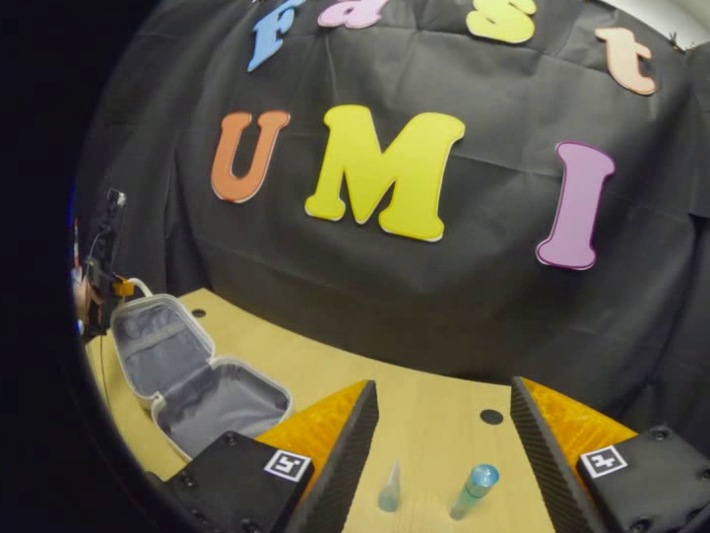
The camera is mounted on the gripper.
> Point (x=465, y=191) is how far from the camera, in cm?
67.3 centimetres
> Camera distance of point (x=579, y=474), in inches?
2.2 inches
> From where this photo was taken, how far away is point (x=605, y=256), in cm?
58.4 centimetres
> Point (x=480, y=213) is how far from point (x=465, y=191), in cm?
6.5 centimetres
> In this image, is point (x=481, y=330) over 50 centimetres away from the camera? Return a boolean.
True
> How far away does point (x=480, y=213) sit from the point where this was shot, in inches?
26.3 inches
